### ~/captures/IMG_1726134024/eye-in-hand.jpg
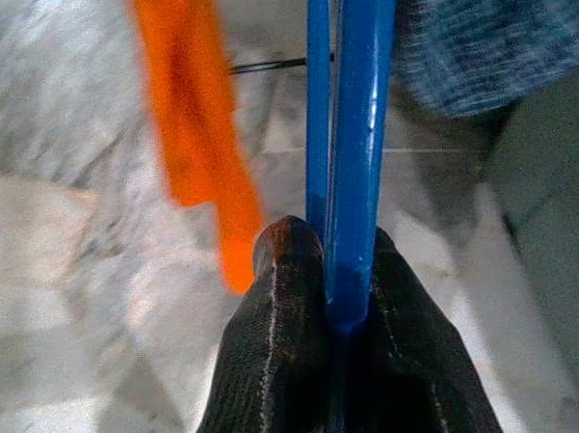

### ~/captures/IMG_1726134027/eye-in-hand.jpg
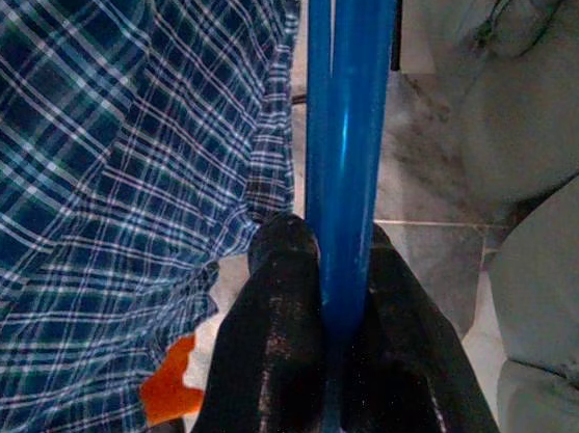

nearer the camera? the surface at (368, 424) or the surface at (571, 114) The surface at (368, 424).
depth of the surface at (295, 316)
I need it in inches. Around 2.4in.
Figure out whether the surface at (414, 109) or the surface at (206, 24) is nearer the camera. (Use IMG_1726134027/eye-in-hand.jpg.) The surface at (206, 24).
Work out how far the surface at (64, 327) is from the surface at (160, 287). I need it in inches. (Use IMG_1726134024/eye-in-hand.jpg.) Around 6.8in.
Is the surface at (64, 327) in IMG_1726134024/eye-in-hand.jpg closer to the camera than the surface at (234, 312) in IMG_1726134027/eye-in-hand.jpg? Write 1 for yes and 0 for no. 0
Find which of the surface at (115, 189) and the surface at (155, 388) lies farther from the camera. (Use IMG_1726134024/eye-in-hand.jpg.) The surface at (115, 189).
